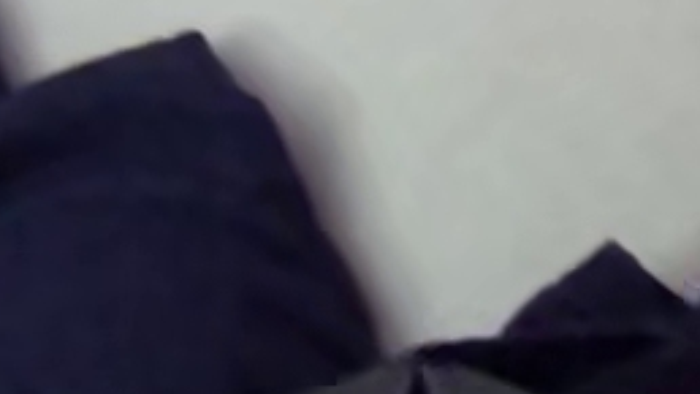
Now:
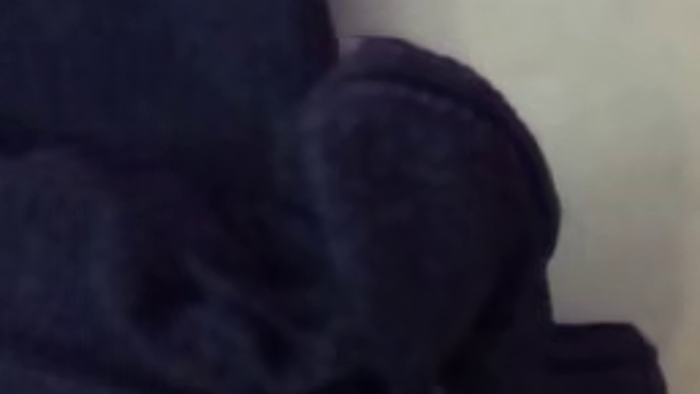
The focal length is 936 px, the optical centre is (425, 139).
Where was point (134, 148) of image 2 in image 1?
out of view
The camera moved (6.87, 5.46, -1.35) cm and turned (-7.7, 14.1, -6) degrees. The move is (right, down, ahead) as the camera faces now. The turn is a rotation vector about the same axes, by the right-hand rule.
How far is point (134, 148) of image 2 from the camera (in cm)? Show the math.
Same point in image 1: out of view, so can't triangulate
Estimated depth ≈ 20.1 cm
